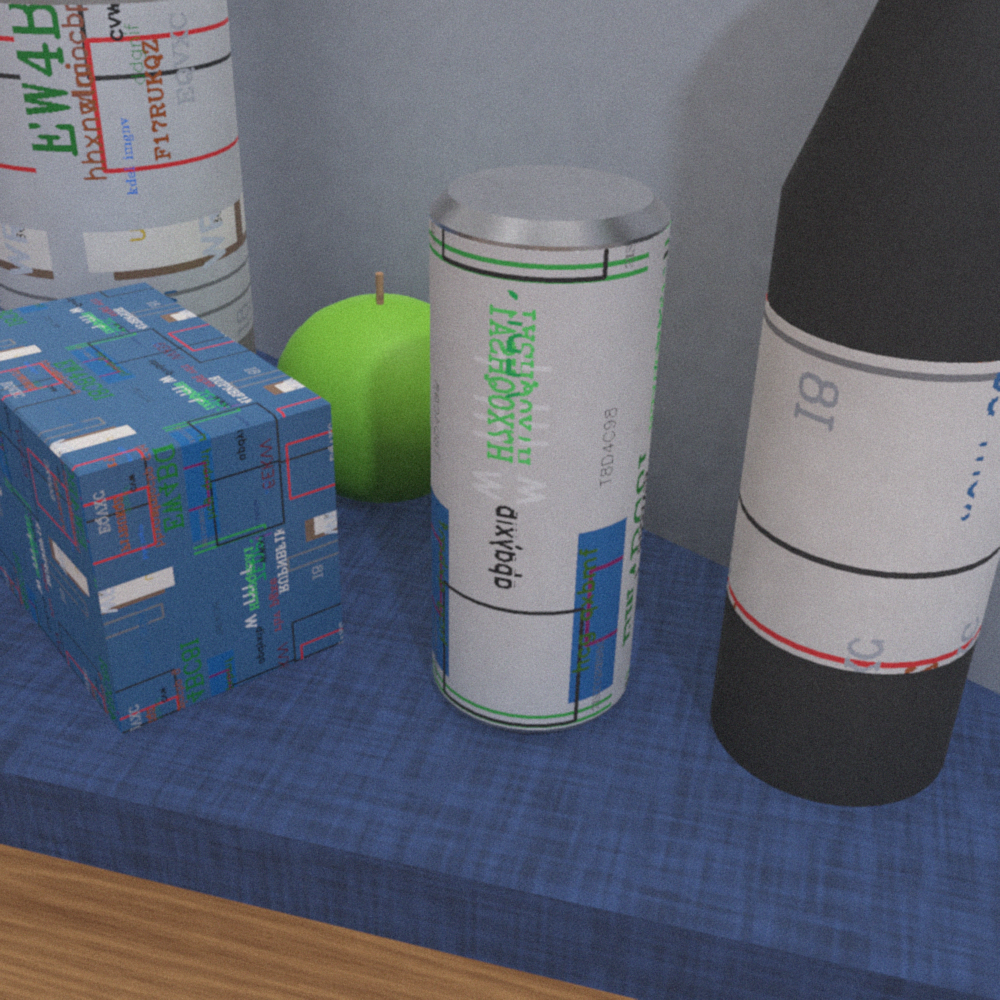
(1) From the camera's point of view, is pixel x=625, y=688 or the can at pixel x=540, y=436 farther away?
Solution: Pixel x=625, y=688
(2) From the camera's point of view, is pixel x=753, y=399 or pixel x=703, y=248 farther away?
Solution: Pixel x=703, y=248
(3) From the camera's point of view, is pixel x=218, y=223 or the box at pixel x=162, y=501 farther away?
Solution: Pixel x=218, y=223
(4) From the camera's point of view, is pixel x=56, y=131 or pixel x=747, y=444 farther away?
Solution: Pixel x=56, y=131
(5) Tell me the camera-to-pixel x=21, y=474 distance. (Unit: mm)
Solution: 310 millimetres
